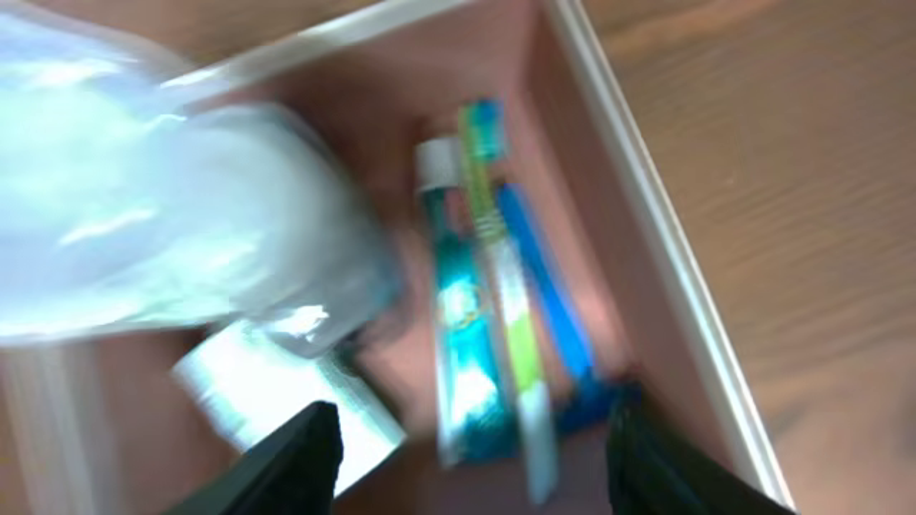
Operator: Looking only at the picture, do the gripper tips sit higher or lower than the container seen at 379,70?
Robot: lower
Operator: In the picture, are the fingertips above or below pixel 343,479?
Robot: above
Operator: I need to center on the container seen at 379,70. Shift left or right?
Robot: left
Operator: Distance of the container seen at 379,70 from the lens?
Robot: 0.175 m
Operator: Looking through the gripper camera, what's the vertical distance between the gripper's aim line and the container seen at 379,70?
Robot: up by 0.059 m
